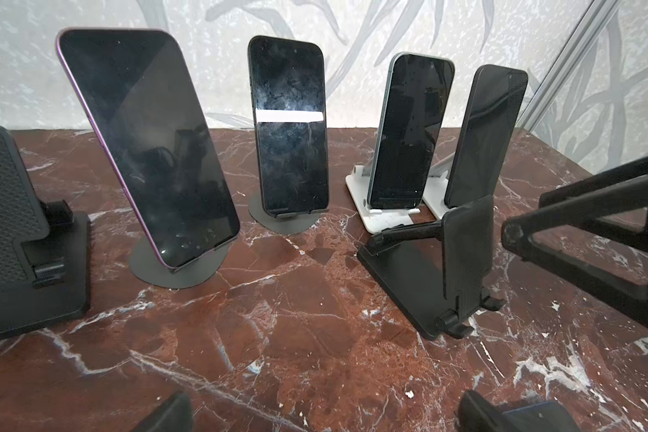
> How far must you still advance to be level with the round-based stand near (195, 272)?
0.159 metres.
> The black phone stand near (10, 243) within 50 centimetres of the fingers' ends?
Yes.
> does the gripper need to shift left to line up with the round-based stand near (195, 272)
Yes.
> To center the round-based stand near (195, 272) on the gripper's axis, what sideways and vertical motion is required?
Left by 0.120 metres / down by 0.048 metres.
